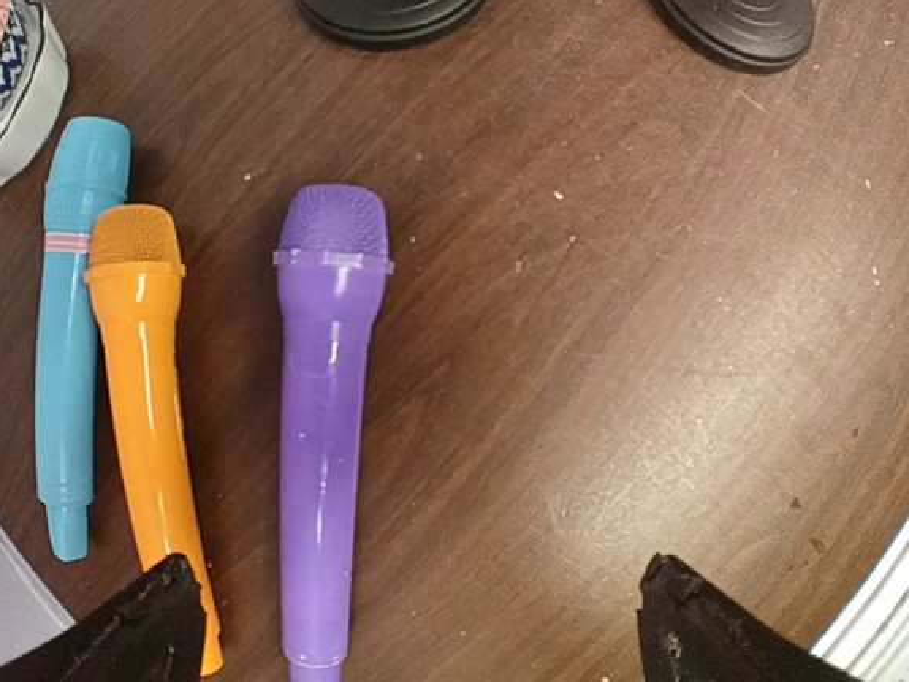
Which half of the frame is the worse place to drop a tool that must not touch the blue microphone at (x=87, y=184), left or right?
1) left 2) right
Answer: 1
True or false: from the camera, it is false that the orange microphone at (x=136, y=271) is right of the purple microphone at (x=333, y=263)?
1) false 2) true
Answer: 2
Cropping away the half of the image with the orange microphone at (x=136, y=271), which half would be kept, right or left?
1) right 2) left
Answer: 1
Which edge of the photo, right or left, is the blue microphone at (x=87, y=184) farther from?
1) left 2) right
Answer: 2
